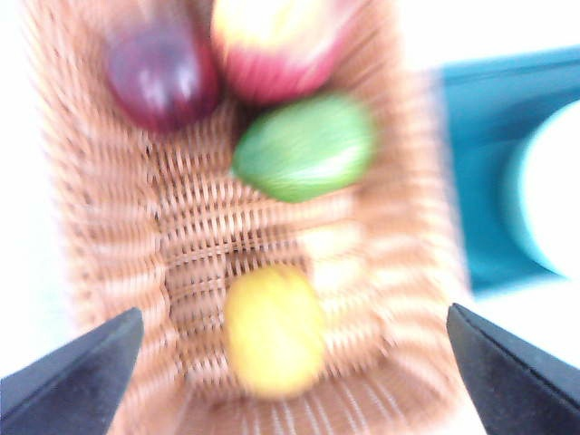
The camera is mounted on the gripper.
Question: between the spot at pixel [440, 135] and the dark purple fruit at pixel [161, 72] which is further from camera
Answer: It's the spot at pixel [440, 135].

